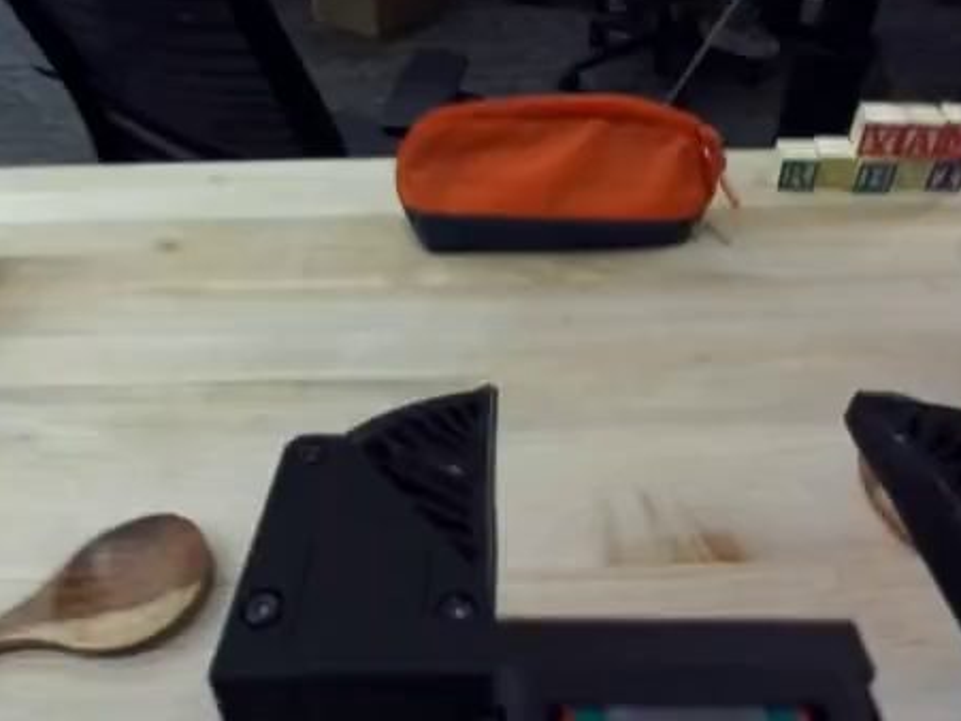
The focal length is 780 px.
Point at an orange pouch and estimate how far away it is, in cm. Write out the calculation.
Location: (563, 167)
Opposite edges: (395, 175), (725, 170)
Apparent size = √((725 - 395)² + (175 - 170)²) = 330 px
Real size ≈ 23.9 cm
Depth = focal length · real size / apparent size = 780 · 23.9 / 330 = 56.5 cm
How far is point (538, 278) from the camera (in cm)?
56.4
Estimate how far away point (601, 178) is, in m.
0.558
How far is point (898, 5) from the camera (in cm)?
322.8
